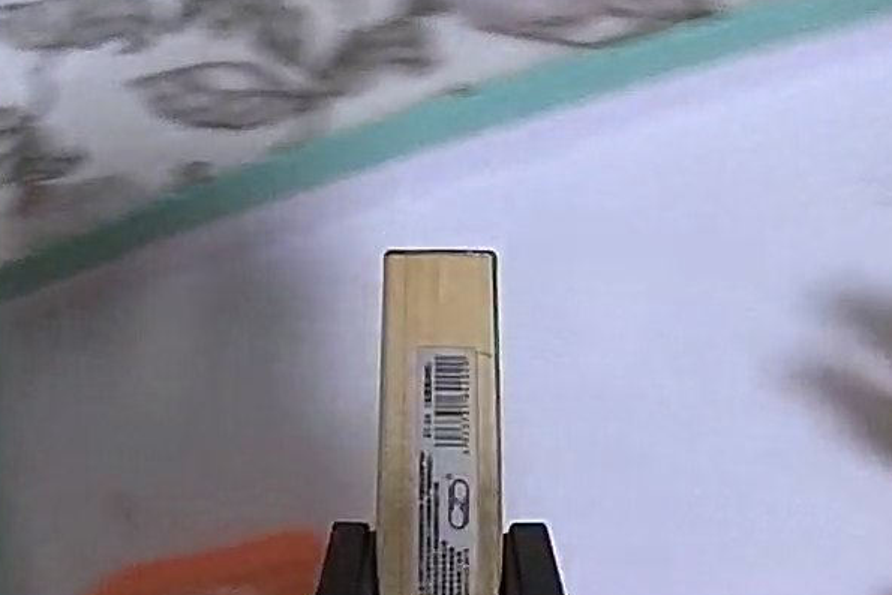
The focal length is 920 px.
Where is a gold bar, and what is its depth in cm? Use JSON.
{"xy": [438, 444], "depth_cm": 11.4}
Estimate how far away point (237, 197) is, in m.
0.225
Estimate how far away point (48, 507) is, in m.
0.230
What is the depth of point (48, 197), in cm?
26.8
